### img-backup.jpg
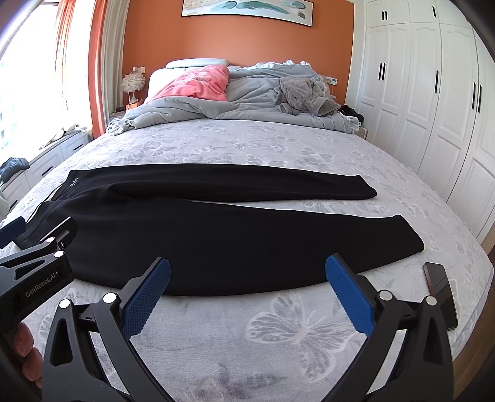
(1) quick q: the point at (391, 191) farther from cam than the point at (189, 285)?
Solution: yes
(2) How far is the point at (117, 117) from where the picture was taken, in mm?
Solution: 1517 mm
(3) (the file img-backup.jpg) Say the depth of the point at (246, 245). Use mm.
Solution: 281 mm
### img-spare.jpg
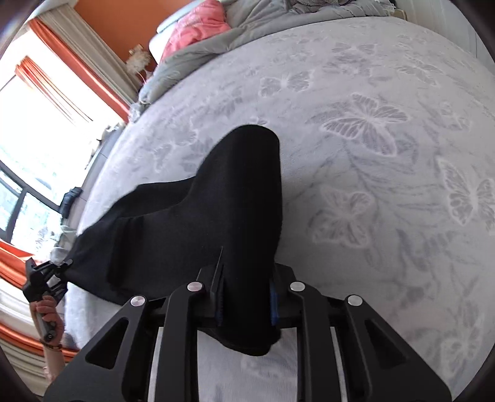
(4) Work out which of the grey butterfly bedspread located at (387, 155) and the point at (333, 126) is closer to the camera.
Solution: the grey butterfly bedspread located at (387, 155)
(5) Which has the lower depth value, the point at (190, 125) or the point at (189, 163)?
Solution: the point at (189, 163)
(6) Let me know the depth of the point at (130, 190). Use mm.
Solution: 411 mm
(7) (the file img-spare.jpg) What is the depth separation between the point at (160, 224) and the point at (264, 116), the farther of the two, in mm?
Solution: 62 mm
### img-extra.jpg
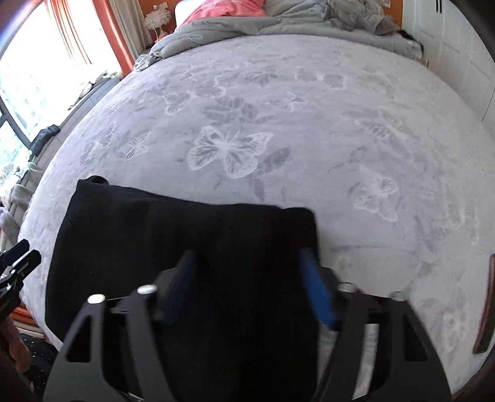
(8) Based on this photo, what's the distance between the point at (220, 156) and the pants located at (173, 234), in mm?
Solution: 143 mm
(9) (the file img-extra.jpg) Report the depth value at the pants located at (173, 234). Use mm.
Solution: 123 mm
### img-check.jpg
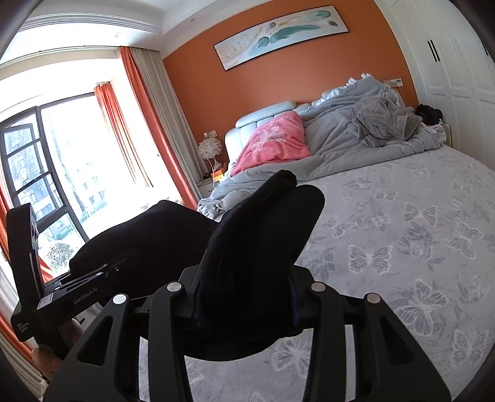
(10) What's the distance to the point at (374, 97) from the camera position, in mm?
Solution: 940 mm
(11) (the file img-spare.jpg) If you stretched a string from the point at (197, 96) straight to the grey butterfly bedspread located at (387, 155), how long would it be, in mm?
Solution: 540 mm
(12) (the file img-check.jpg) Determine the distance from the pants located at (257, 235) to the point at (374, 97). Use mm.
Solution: 1402 mm
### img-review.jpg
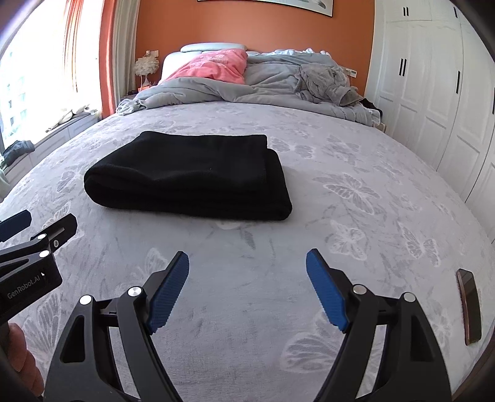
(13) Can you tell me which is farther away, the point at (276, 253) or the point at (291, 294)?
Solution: the point at (276, 253)
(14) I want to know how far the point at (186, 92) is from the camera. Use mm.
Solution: 875 mm
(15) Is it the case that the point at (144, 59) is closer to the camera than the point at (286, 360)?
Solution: no
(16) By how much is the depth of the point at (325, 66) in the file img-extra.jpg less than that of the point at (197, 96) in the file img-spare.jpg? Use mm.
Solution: 137 mm
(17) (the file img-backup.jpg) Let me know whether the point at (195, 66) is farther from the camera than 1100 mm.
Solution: yes
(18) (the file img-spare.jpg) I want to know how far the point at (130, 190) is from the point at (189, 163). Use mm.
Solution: 202 mm
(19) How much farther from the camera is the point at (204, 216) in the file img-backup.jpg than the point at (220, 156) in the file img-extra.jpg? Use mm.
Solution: 86 mm
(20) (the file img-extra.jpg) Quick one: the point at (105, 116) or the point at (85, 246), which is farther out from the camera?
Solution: the point at (105, 116)
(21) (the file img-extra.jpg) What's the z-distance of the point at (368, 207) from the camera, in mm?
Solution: 172 mm
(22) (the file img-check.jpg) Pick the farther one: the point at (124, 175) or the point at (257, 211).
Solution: the point at (124, 175)
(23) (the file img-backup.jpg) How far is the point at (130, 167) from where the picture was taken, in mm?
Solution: 456 mm
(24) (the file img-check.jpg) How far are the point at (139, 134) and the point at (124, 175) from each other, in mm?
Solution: 556 mm
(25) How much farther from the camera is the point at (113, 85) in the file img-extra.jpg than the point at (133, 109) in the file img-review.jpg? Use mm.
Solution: 492 mm
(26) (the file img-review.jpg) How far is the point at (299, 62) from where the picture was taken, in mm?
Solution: 1277 mm
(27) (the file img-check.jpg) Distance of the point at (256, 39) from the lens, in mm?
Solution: 1495 mm
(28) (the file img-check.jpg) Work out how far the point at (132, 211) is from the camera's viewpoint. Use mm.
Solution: 1815 mm
